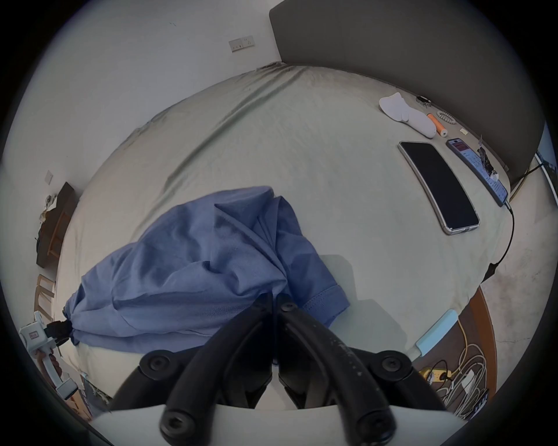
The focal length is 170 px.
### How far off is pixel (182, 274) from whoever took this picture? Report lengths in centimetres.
Roughly 12.9 centimetres.

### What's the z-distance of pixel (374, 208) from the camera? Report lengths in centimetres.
Roughly 15.3 centimetres.

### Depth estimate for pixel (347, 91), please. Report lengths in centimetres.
Roughly 33.0 centimetres.

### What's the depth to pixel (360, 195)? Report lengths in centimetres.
Roughly 16.4 centimetres.

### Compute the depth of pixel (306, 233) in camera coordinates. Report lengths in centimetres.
Roughly 15.5 centimetres.

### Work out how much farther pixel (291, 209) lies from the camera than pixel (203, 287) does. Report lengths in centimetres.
Roughly 4.5 centimetres.

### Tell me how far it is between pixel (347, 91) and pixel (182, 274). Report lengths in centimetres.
Roughly 53.0 centimetres.

